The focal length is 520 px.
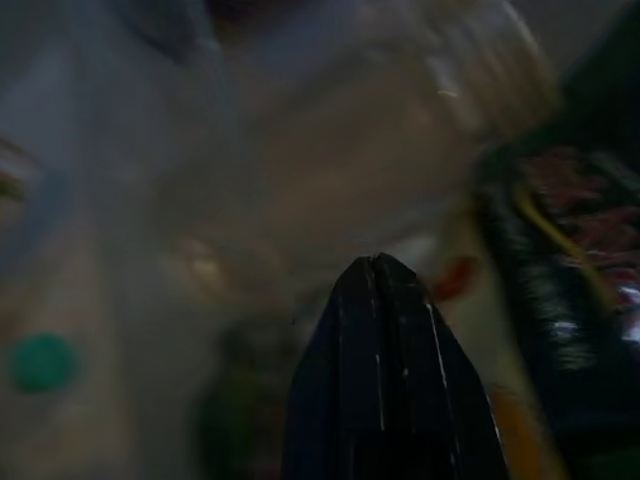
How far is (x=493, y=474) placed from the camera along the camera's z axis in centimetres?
6.3

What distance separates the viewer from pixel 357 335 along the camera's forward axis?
78 mm

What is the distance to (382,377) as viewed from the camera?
7.3 centimetres

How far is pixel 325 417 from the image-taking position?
0.228ft

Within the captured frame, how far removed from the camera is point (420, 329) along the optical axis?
0.259 ft

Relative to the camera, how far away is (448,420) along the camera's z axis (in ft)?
0.220

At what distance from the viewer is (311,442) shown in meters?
0.068

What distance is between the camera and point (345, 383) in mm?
71

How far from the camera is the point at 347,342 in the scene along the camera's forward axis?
77 millimetres

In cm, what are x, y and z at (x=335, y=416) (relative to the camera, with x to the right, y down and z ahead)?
(0.2, 2.3, 6.9)
